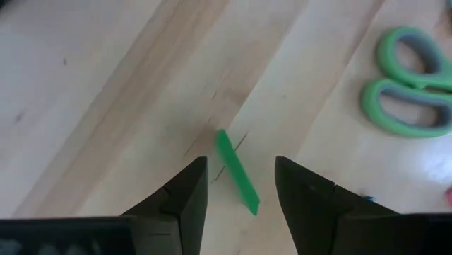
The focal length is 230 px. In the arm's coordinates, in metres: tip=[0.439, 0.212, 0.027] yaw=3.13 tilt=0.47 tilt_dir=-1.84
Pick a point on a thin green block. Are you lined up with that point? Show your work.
Thin green block: at (236, 171)
Where the gripper would land: (236, 162)
Gap right in the image ≈ 0.000 m
Gap up in the image ≈ -0.006 m
Image right, in the arm's axes = (cos(yaw), sin(yaw)) = (cos(3.13), sin(3.13)) = (-1.000, 0.012)
Image up, in the arm's axes = (-sin(yaw), cos(yaw)) = (-0.012, -1.000)
Move = gap right * image right + gap up * image up = 0.000 * (-1.000, 0.012) + (-0.006) * (-0.012, -1.000) = (0.000, 0.006) m
Target = tip + move = (0.439, 0.212) + (0.000, 0.006) = (0.439, 0.218) m
Distance to move = sqrt(0.000^2 + 0.006^2) = 0.006 m
Lined up (within 0.02 m)? 0.006 < 0.02, so yes
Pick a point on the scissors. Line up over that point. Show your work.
Scissors: at (410, 92)
Where the gripper would land: (236, 162)
Gap right in the image ≈ 0.120 m
Gap up in the image ≈ 0.045 m
Image right, in the arm's axes = (cos(yaw), sin(yaw)) = (cos(3.13), sin(3.13)) = (-1.000, 0.012)
Image up, in the arm's axes = (-sin(yaw), cos(yaw)) = (-0.012, -1.000)
Move = gap right * image right + gap up * image up = 0.120 * (-1.000, 0.012) + 0.045 * (-0.012, -1.000) = (-0.121, -0.044) m
Target = tip + move = (0.439, 0.212) + (-0.121, -0.044) = (0.318, 0.168) m
Distance to move = sqrt((-0.121)^2 + (-0.044)^2) = 0.129 m
Lined up already (within 0.02 m)? 0.129 >= 0.02, so no
